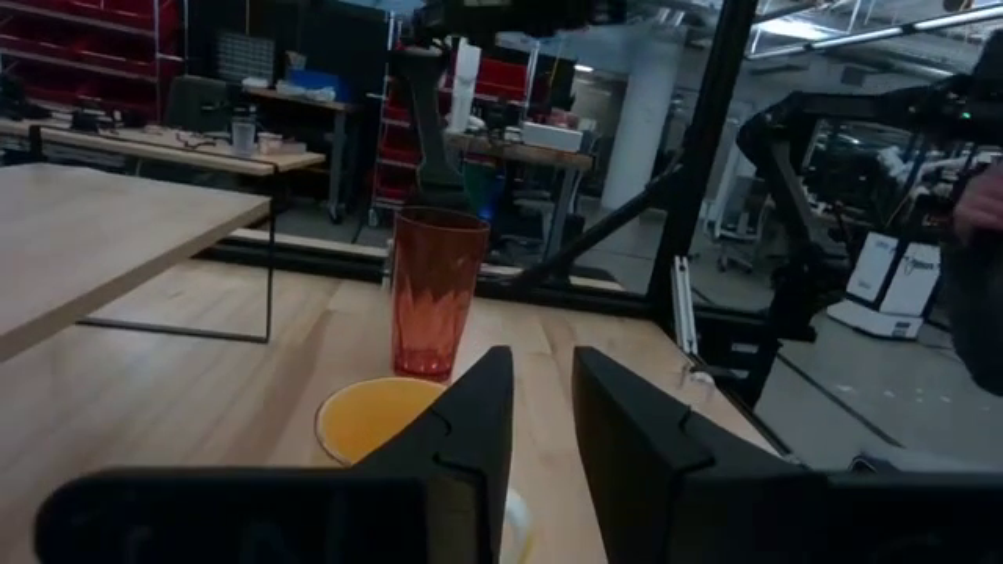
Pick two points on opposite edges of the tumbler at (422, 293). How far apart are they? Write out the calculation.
Real span ≈ 7.7 cm
Edge pixels: (393, 290), (472, 299)
Span in the image = sqrt((472 - 393)^2 + (299 - 290)^2) = 80 px
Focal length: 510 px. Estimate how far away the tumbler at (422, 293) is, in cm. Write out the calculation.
Distance from the camera = focal length * real span / span in the image = 510 * 7.7 / 80 = 49.1 cm
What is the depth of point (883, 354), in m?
3.541
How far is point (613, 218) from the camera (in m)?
0.784
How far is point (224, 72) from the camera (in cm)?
371.3
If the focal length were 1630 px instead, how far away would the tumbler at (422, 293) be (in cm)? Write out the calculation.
Distance from the camera = focal length * real span / span in the image = 1630 * 7.7 / 80 = 156.9 cm
